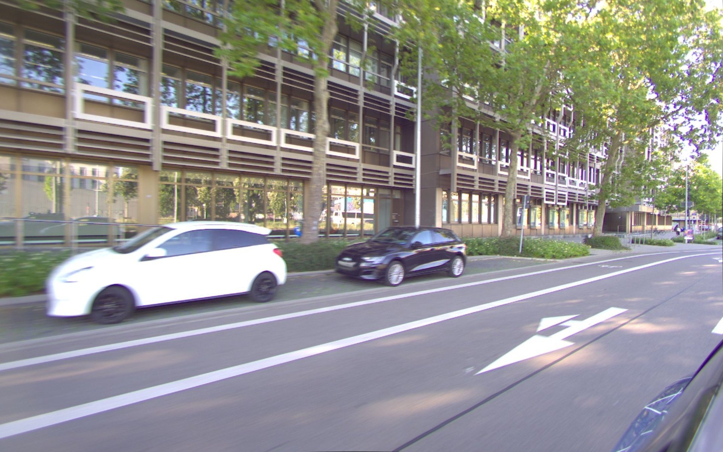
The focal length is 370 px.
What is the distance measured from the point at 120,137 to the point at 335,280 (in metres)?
10.2

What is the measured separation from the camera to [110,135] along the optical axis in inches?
537

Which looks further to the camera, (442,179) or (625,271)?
(442,179)

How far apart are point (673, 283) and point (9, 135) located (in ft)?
61.9

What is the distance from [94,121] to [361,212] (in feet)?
43.4

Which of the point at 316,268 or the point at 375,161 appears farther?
the point at 375,161

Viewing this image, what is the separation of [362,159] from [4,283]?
55.7 ft

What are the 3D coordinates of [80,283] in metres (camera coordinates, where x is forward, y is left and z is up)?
(5.33, 3.95, -0.84)

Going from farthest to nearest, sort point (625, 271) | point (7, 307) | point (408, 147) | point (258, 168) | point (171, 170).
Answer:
1. point (408, 147)
2. point (258, 168)
3. point (171, 170)
4. point (625, 271)
5. point (7, 307)

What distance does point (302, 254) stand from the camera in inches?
428

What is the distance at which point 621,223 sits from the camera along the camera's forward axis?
52.8 m

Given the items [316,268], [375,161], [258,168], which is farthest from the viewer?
[375,161]

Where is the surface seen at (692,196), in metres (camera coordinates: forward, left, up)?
(37.32, -33.53, 2.41)

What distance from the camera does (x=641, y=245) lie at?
2690 cm

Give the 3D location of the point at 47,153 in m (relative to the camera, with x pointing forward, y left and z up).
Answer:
(12.45, 10.31, 2.20)

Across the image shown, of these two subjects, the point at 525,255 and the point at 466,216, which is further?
the point at 466,216

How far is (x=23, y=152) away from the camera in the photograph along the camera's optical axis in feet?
39.7

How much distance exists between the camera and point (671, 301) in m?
7.30

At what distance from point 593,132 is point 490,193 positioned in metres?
10.1

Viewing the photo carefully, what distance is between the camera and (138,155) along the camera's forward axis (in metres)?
13.4

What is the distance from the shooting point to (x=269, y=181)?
18677 mm

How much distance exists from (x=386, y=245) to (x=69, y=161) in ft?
38.2

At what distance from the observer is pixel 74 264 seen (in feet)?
18.4
